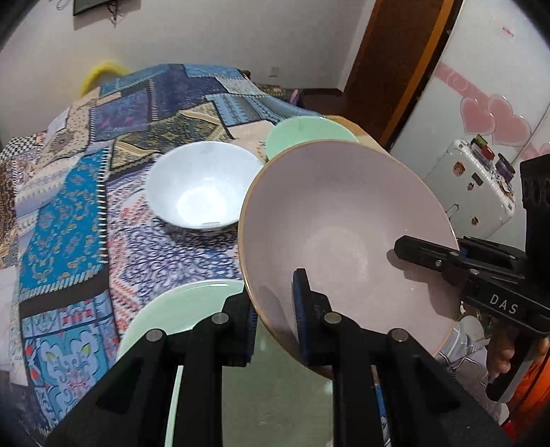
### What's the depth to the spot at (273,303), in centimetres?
Somewhere near 9.6 cm.

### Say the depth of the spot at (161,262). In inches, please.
8.0 in or so.

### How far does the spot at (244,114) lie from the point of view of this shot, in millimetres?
Somewhere near 448 mm.

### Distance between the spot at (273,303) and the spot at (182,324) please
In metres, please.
Approximately 0.117 m.

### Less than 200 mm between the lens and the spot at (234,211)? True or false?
false

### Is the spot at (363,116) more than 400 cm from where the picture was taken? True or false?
false

